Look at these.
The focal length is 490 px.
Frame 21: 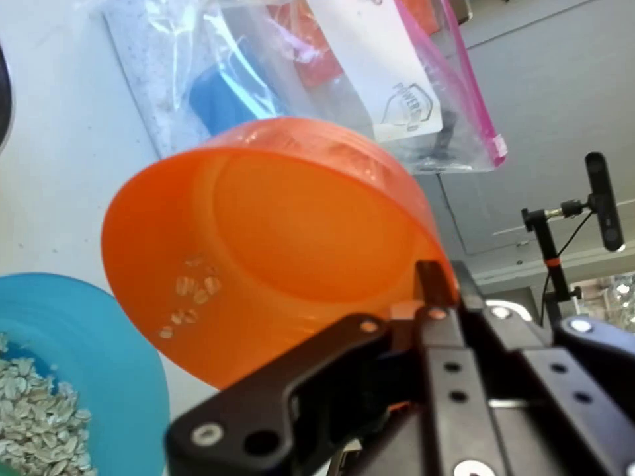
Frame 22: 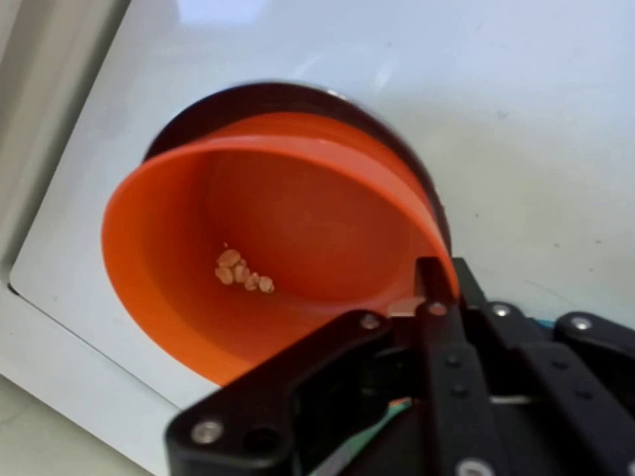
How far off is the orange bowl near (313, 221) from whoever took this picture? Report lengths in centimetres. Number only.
20.0
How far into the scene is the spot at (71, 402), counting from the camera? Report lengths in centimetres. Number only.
37.9
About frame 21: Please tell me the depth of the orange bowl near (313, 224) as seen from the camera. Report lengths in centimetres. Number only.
18.6
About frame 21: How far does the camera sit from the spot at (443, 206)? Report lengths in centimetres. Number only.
147.9
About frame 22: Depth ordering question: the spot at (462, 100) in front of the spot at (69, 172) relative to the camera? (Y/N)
Y
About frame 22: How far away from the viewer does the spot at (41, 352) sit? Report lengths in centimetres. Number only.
36.0
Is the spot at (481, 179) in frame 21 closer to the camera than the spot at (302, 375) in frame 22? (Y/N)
N
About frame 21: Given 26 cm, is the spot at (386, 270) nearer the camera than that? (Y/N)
Y
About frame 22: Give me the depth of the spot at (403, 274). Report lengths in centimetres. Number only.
20.0
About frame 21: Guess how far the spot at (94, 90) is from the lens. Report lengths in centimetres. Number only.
31.5
